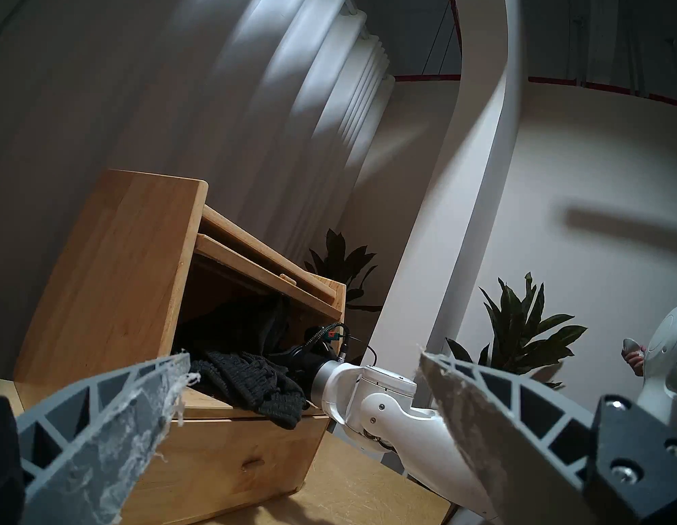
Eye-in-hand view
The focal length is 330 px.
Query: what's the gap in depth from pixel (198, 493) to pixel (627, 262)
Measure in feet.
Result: 3.9 ft
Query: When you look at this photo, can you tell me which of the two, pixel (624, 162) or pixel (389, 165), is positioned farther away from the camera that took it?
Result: pixel (389, 165)
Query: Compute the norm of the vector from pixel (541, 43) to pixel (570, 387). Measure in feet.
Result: 8.0 ft
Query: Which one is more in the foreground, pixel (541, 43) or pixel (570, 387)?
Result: pixel (570, 387)
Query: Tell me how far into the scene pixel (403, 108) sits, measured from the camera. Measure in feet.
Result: 7.9 ft
